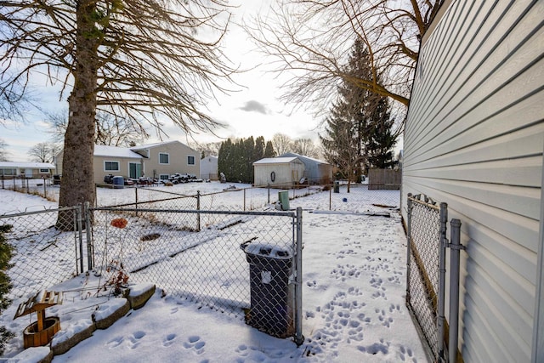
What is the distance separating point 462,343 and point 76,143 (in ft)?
27.9

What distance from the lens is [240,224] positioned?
7668mm

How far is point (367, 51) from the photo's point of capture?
917 cm

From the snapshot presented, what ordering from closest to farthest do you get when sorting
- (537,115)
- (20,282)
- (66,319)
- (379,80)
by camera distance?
(537,115), (66,319), (20,282), (379,80)

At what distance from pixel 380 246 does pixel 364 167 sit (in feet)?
78.0

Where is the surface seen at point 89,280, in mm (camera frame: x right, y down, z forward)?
(-2791, 1509, 3707)

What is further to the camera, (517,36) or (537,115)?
(517,36)

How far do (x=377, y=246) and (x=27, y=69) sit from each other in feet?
31.4

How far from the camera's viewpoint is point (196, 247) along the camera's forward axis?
214 inches

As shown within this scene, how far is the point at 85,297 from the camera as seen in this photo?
3160mm

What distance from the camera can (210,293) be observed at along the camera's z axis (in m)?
3.39

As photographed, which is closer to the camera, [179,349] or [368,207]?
[179,349]

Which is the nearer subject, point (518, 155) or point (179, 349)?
point (518, 155)

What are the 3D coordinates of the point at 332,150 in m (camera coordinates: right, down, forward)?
(6.46, -3.34, 25.73)

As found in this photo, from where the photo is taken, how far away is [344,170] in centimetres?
2508

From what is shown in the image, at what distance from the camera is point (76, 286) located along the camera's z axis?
138 inches

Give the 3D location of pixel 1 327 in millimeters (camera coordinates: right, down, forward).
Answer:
(-2653, 1432, 2373)

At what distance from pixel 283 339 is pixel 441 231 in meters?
1.85

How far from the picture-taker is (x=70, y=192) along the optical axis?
6500 mm

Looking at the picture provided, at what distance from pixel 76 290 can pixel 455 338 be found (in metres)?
4.39

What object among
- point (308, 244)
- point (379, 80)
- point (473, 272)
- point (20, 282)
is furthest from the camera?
point (379, 80)

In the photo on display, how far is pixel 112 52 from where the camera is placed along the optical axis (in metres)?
5.84

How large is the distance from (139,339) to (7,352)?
1120 mm
